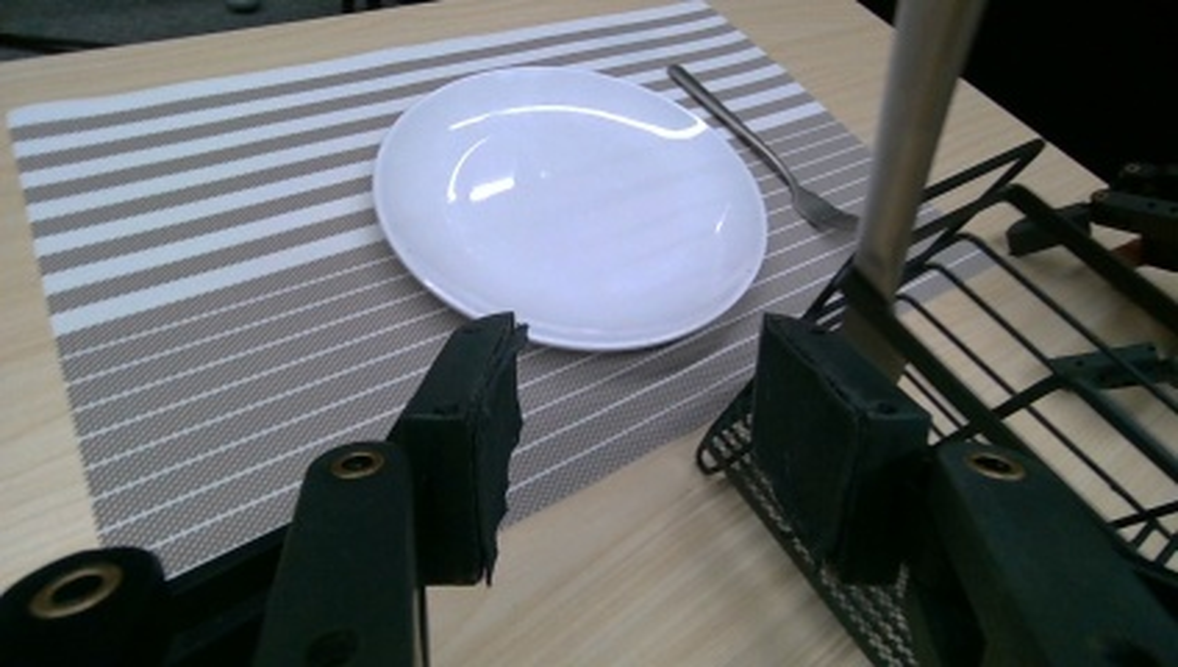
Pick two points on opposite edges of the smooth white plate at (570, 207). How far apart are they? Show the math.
Actual span: about 19.7 cm
Edge pixels: (387, 138), (753, 276)
Span in pixels = sqrt((753 - 387)^2 + (276 - 138)^2) = 391 px
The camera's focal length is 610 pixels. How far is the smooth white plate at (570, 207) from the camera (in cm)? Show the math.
Distance from the camera = focal length * actual span / span in pixels = 610 * 19.7 / 391 = 30.7 cm
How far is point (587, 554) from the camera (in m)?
0.226
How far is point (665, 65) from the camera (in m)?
0.417
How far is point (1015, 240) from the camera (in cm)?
35.3
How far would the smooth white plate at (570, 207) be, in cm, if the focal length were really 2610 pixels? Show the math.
Distance from the camera = focal length * actual span / span in pixels = 2610 * 19.7 / 391 = 131.5 cm
